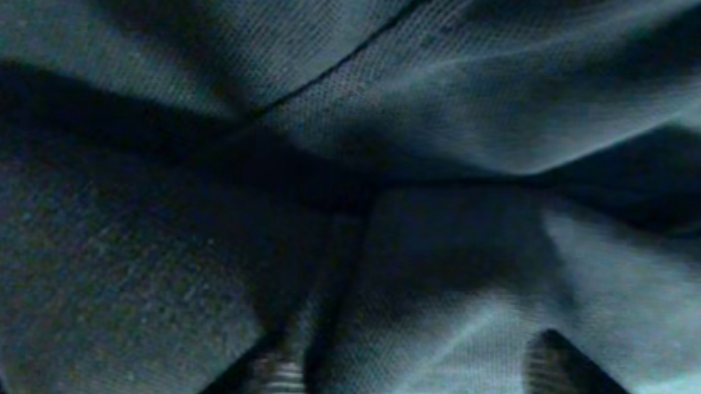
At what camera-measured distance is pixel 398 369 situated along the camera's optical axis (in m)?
0.098

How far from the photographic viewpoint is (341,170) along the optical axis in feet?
0.347

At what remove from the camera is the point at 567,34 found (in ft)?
0.265

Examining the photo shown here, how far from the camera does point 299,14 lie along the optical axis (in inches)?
3.21

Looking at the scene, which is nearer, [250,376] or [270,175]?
[250,376]

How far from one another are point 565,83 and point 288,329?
0.063 metres

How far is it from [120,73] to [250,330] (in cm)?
4.6

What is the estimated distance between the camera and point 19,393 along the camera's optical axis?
0.321 feet

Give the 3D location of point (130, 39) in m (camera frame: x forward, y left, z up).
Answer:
(0.086, 0.033, 0.024)

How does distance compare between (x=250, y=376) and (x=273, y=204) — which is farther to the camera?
(x=273, y=204)

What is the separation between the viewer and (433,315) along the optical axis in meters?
0.097

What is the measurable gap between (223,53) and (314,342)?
51 millimetres

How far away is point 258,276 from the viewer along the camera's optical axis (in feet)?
0.311

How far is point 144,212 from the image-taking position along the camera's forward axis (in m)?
0.093

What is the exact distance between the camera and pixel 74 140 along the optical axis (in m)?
0.097

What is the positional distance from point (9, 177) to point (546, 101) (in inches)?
3.47

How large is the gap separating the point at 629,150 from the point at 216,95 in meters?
0.084

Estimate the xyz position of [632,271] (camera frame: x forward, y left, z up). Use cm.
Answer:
(10.9, -5.9, -1.6)

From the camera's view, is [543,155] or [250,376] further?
[543,155]

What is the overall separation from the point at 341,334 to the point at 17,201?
0.055 meters

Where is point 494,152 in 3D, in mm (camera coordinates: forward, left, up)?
(99, -27, 8)
